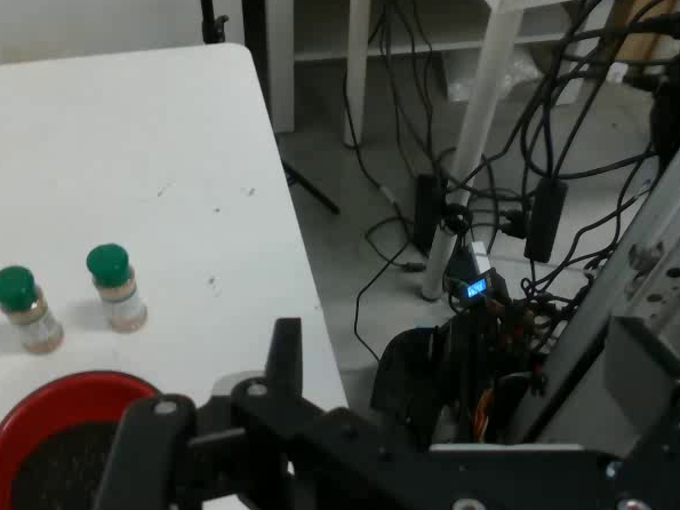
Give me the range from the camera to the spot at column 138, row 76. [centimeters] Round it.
91 centimeters
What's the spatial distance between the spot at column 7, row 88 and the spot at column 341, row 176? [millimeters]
815 millimeters
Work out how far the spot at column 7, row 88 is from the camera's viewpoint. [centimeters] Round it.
88 centimeters
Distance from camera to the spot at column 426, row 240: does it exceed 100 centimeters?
yes
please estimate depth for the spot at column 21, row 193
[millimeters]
784 millimeters
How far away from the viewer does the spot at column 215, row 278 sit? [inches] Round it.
29 inches
